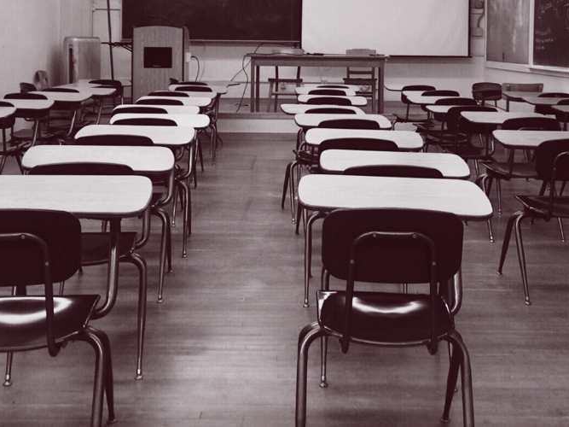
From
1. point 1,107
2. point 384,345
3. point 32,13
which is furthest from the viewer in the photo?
point 32,13

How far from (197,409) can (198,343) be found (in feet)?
2.01

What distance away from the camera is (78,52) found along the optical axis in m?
11.2

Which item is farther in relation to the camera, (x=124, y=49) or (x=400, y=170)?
(x=124, y=49)

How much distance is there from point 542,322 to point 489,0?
30.8 ft

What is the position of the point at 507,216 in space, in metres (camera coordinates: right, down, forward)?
(1.52, 0.02, 5.81)

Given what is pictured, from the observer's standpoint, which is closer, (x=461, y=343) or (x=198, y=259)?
(x=461, y=343)

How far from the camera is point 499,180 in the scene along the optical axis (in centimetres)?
545

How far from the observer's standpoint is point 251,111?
34.6 ft

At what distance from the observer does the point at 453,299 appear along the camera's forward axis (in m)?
2.49

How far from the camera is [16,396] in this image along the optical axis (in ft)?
8.94

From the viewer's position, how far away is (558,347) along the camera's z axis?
10.7 feet

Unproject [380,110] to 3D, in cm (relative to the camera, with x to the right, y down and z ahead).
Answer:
(115, -123, 1024)

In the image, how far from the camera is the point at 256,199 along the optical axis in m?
6.27

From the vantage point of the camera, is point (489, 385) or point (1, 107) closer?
point (489, 385)

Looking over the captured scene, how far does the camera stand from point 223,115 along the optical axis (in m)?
10.3

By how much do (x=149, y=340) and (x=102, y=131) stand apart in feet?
5.20

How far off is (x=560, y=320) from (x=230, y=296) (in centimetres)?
143

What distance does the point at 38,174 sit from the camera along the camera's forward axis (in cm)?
310

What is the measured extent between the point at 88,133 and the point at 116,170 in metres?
1.26

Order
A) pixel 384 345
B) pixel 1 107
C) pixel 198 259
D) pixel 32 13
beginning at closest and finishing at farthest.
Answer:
pixel 384 345
pixel 198 259
pixel 1 107
pixel 32 13

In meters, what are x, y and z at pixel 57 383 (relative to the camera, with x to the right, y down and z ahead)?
(-0.75, 0.56, 2.84)

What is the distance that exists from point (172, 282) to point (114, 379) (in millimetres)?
1248
